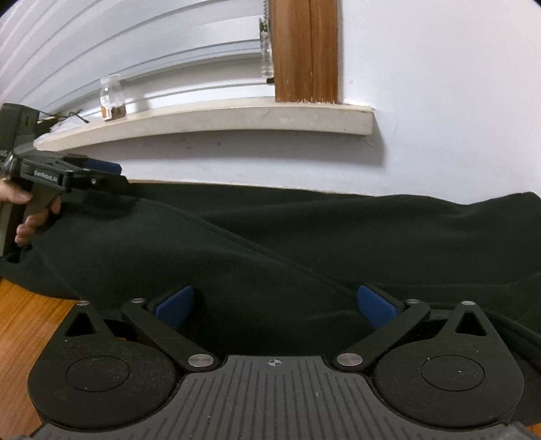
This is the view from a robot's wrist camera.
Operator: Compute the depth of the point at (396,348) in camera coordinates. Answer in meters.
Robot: 0.058 m
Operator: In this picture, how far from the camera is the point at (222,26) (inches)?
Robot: 11.6 in
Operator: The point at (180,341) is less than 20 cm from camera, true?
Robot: yes
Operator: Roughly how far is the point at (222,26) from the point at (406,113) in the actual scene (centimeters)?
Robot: 30.0 cm
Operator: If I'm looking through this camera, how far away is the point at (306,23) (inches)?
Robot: 8.2 in
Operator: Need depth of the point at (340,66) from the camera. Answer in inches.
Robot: 9.2 in
